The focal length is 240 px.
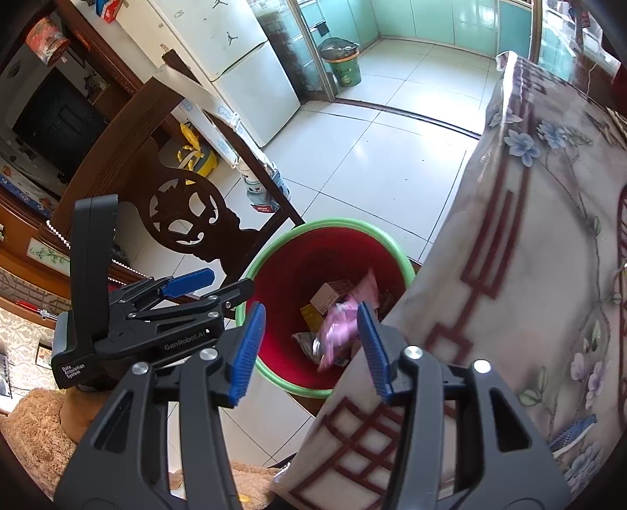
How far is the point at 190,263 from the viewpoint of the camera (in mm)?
1351

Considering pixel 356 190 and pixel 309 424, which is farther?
pixel 356 190

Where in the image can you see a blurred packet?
[337,326]

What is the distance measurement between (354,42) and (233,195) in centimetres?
185.0

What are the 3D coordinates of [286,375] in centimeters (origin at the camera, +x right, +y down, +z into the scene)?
(-3.5, 17.2, 28.9)

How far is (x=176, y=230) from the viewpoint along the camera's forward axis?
1.493 ft

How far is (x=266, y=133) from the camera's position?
1473mm

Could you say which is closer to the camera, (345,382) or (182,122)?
(345,382)

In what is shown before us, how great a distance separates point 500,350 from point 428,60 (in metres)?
2.288

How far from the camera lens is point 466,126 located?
42.25 inches

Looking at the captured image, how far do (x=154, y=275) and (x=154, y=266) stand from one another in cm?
8.2

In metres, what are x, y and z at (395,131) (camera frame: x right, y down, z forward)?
(0.479, -0.662, 1.223)

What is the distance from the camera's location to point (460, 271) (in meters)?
0.188

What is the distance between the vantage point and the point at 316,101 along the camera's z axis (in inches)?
61.69

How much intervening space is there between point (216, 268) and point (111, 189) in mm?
981

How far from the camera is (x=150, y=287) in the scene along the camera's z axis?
7.06 inches

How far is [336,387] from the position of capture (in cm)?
20.7
